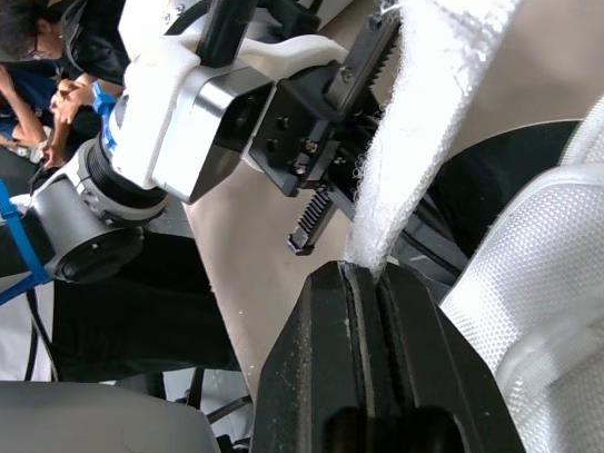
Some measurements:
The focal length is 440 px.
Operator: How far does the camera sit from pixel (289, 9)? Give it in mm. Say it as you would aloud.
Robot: one hundred ninety-five millimetres
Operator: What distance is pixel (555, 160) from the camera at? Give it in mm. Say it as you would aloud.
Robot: one hundred forty millimetres
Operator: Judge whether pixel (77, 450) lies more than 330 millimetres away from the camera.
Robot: nope
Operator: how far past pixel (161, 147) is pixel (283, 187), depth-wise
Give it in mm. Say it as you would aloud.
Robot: thirty-four millimetres
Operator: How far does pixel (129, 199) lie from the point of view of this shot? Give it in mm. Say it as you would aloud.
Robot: two hundred seventy-seven millimetres
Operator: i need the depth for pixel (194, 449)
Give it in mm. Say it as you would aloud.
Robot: three hundred ten millimetres
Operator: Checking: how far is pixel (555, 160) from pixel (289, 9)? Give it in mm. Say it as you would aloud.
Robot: one hundred twenty-nine millimetres
